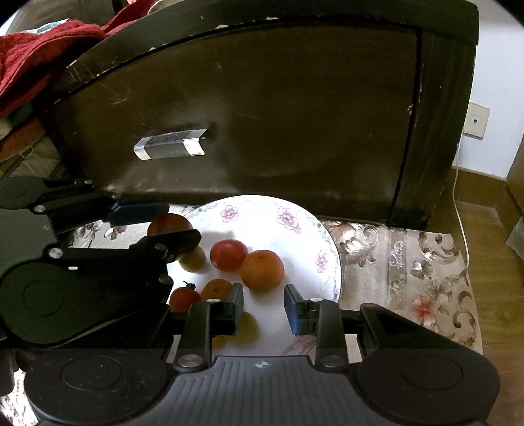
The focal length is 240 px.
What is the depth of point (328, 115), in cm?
17.0
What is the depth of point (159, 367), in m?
0.051
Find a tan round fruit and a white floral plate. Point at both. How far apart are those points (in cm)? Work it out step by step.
Tan round fruit: at (262, 268), depth ≈ 18.6 cm
White floral plate: at (271, 223), depth ≈ 23.1 cm
Gap across the image ≈ 3.7 cm
Depth gap = 23.1 - 18.6 = 4.5 cm
Total distance = √(gap across the image² + depth gap²) = √(3.7² + 4.5²) = 5.8 cm
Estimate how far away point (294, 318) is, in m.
0.101
